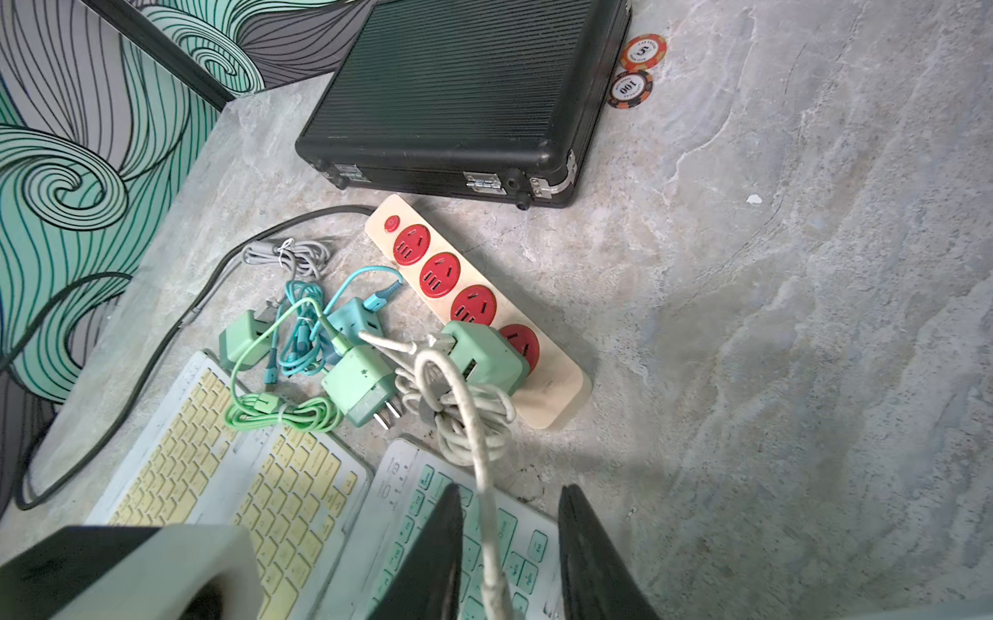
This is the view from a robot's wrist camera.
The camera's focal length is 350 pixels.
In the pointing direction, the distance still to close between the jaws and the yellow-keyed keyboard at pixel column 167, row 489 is 16 cm.
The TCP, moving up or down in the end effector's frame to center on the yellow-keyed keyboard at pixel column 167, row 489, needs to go 21 cm down.
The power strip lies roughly 19 cm from the fingertips.
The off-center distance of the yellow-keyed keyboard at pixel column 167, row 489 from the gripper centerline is 33 cm to the left.
